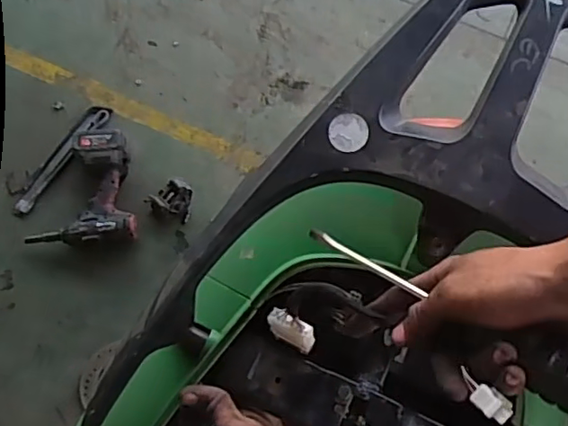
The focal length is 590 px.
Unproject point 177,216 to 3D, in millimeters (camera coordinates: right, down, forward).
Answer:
(-241, 7, 1327)

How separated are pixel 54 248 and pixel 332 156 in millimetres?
999

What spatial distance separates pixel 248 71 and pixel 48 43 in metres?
0.539

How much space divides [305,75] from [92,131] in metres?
0.534

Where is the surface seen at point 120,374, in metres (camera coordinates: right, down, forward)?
(-0.135, 0.134, 0.485)

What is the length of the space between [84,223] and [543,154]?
1084 millimetres

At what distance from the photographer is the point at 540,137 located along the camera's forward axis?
4.677ft

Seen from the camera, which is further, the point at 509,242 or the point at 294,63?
the point at 294,63

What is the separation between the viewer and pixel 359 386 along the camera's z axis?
495 millimetres

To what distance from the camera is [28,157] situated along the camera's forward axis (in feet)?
4.596

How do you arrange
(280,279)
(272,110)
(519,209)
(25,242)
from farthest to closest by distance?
1. (272,110)
2. (25,242)
3. (280,279)
4. (519,209)

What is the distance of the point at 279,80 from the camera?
4.800ft

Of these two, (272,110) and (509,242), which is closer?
(509,242)

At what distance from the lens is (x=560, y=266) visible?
0.332 meters

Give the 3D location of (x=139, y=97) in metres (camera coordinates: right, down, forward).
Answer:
(-0.358, -0.287, 1.454)

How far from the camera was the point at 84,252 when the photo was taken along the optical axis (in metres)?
1.284

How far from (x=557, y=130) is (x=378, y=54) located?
1.119 meters

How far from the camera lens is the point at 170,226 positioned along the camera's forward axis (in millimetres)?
1327

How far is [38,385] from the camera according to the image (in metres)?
1.198

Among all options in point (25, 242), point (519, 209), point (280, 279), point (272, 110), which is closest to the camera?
point (519, 209)

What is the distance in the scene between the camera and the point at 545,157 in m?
1.409

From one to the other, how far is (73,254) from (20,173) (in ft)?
0.872

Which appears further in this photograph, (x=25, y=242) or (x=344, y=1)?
(x=344, y=1)
